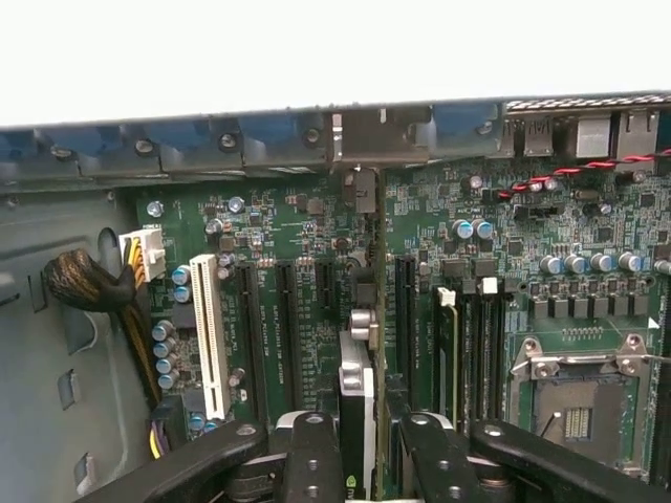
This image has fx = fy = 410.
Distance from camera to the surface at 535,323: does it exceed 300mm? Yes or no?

no

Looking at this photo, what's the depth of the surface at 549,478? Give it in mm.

84mm from the camera.

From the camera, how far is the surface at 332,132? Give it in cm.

9.6cm or so.

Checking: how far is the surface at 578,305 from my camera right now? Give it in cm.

The surface at 578,305 sits about 21.0cm away.

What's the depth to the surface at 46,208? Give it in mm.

Approximately 156mm.

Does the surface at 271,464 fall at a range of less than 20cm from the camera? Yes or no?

yes

